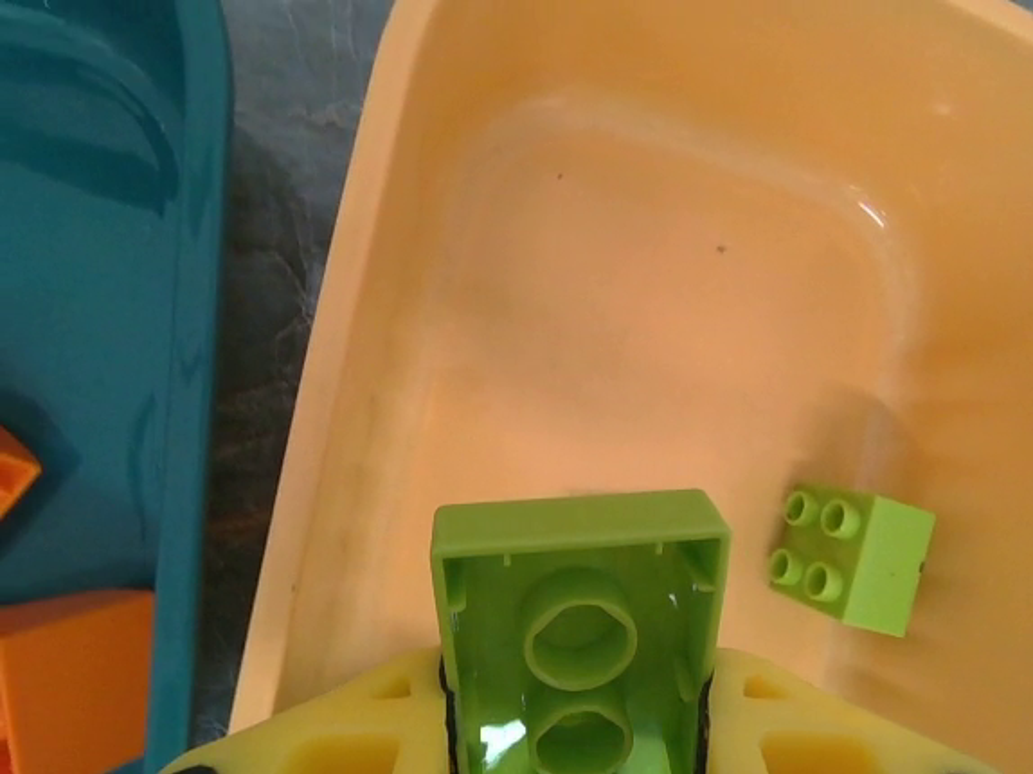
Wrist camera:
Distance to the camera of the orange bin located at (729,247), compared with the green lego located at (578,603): farther.
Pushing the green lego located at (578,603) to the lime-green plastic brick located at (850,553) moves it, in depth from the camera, farther
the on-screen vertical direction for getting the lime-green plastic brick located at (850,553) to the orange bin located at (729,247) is up
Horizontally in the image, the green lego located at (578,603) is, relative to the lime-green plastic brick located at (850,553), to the left.
